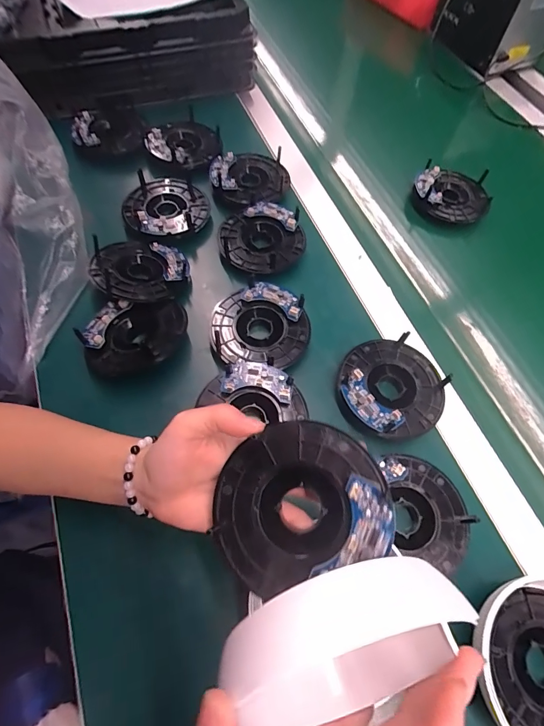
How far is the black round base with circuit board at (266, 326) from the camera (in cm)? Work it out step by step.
Edges: (210, 325), (311, 325)
Real size ≈ 10.4 cm
Size in pixels = 311 − 210 = 101 px
Focal length ≈ 380 px
Depth = focal length × real size ÷ size in pixels = 380 × 10.4 ÷ 101 = 39.1 cm
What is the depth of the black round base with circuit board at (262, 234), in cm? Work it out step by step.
Edges: (218, 239), (306, 239)
Real size ≈ 10.3 cm
Size in pixels = 306 − 218 = 88 px
Depth = focal length × real size ÷ size in pixels = 380 × 10.3 ÷ 88 = 44.5 cm
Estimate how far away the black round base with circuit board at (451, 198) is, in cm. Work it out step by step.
Edges: (410, 197), (491, 197)
Real size ≈ 11.1 cm
Size in pixels = 491 − 410 = 81 px
Depth = focal length × real size ÷ size in pixels = 380 × 11.1 ÷ 81 = 52.1 cm
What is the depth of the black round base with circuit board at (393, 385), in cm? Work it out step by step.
Edges: (335, 383), (450, 383)
Real size ≈ 11.2 cm
Size in pixels = 450 − 335 = 115 px
Depth = focal length × real size ÷ size in pixels = 380 × 11.2 ÷ 115 = 37.0 cm
